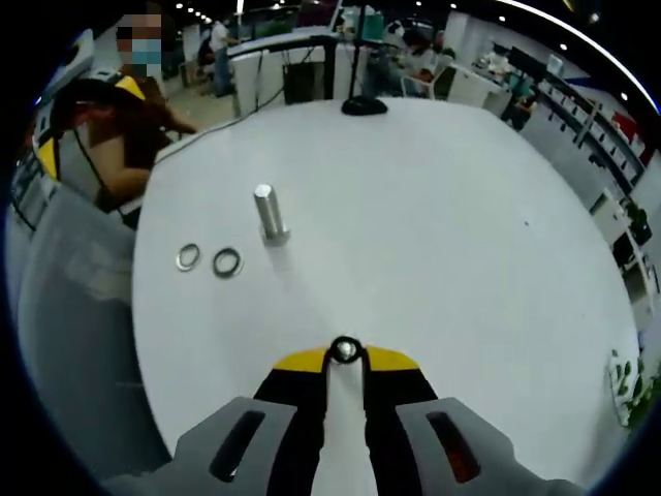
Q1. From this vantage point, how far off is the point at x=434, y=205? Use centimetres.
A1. 26.9 cm

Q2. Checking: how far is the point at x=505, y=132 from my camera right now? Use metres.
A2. 0.522 m

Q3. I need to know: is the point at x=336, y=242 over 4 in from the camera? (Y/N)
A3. Y

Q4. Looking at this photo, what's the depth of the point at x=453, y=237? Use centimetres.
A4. 24.3 cm

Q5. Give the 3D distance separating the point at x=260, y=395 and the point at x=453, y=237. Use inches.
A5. 10.2 in

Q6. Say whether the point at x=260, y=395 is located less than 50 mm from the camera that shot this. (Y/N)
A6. N

